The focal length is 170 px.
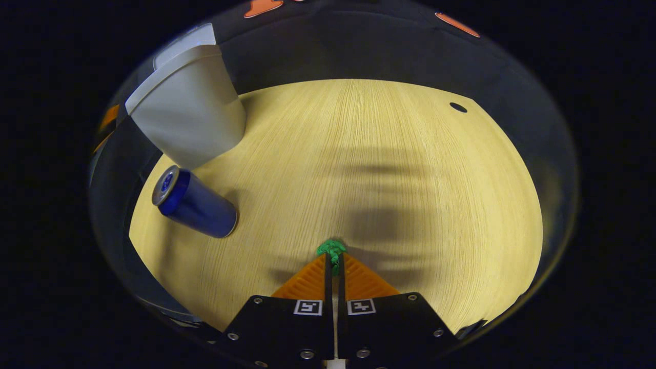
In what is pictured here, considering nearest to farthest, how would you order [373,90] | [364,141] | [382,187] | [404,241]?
[404,241] → [382,187] → [364,141] → [373,90]

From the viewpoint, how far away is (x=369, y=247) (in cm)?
16.5

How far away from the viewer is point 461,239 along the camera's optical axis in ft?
0.485

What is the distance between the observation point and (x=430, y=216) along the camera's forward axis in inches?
6.72

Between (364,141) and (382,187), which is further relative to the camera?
(364,141)

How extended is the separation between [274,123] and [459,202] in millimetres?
358

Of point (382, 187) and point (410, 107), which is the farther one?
point (410, 107)

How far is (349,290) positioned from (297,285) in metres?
0.036

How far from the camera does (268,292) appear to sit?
14.7 centimetres

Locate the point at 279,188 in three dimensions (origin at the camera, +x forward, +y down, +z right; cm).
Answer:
(21.8, 0.0, -6.6)

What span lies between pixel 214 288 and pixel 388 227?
0.845 ft

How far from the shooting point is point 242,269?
165 millimetres

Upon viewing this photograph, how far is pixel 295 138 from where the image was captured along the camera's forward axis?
0.872 ft

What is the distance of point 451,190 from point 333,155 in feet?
0.592

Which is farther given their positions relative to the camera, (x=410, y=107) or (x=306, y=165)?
(x=410, y=107)

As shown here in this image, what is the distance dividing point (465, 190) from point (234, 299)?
14.16 inches

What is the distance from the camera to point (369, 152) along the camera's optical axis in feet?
0.754

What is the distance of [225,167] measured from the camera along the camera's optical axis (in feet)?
0.840

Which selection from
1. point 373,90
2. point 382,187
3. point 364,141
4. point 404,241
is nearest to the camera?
point 404,241

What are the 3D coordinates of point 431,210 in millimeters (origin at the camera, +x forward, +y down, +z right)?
(174, 31, 127)

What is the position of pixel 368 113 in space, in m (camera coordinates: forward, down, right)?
(0.281, -0.164, 0.076)

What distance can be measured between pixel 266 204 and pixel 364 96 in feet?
1.089

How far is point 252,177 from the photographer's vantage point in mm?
235
